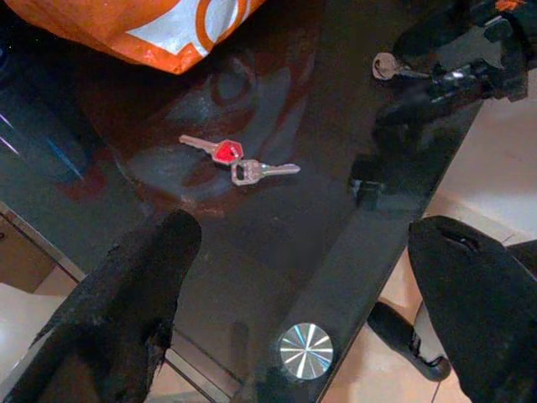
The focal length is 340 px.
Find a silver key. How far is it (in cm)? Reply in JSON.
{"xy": [247, 171], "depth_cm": 23.3}
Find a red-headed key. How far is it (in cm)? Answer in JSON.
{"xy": [226, 151], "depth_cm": 24.1}
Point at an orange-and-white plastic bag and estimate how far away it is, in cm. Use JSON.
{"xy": [166, 35], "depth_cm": 26.1}
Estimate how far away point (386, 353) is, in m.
0.701
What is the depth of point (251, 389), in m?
0.181
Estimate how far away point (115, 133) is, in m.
0.254
